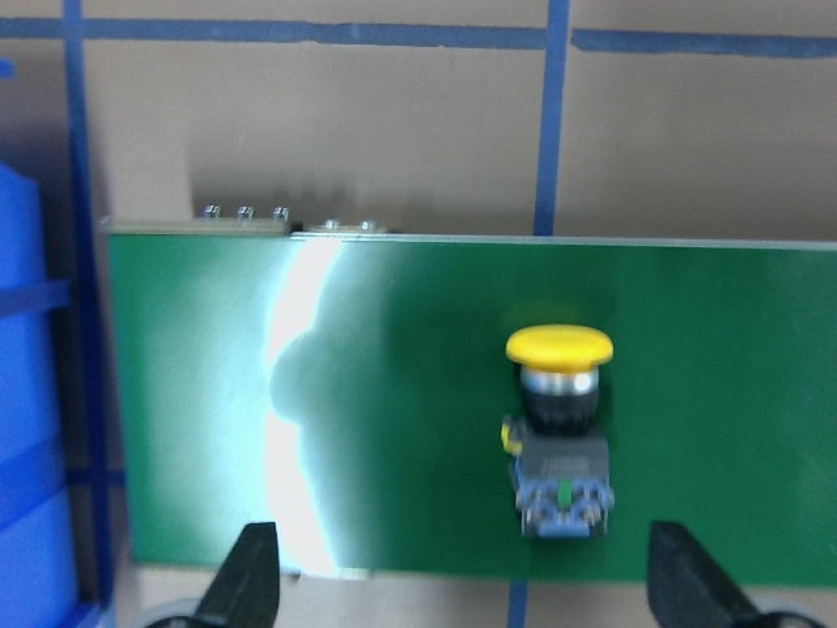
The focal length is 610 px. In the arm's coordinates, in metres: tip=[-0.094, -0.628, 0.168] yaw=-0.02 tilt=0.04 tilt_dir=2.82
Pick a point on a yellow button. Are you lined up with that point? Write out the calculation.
Yellow button: pixel (542, 347)
Where the gripper would land: (460, 428)
Offset right in the image ≈ 0.032 m
Offset up in the image ≈ 0.037 m
Image right, in the arm's axes = (cos(yaw), sin(yaw)) = (cos(-0.02), sin(-0.02)) = (1.000, -0.020)
Image up, in the arm's axes = (-sin(yaw), cos(yaw)) = (0.020, 1.000)
Move = offset right · image right + offset up · image up = 0.032 · (1.000, -0.020) + 0.037 · (0.020, 1.000) = (0.033, 0.036) m
New position = tip + move = (-0.094, -0.628) + (0.033, 0.036) = (-0.061, -0.592) m
Length of the move = √(0.033² + 0.036²) = 0.049 m
Lined up (within 0.02 m)? 0.049 ≥ 0.02, so no
